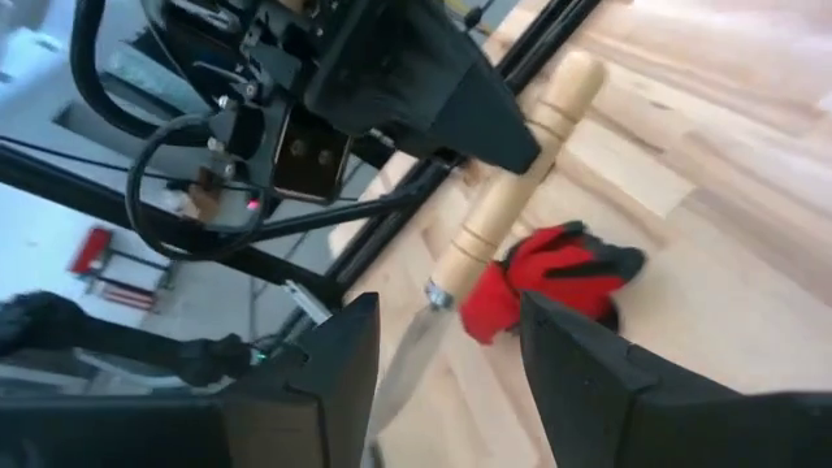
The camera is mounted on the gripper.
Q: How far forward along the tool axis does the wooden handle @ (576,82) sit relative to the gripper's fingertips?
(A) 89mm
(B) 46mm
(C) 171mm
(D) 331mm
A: B
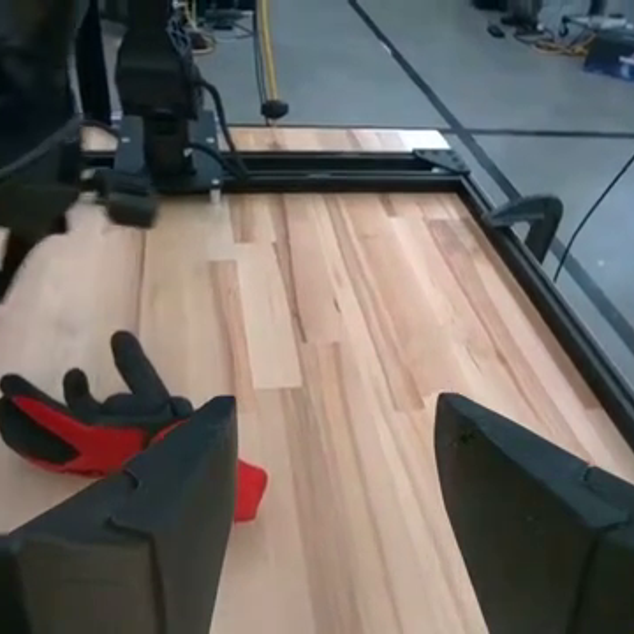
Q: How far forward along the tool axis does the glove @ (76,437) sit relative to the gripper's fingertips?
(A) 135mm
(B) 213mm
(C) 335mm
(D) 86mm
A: B
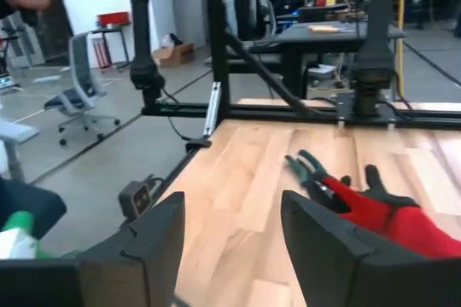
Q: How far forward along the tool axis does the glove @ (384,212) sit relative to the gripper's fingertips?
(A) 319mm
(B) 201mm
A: B
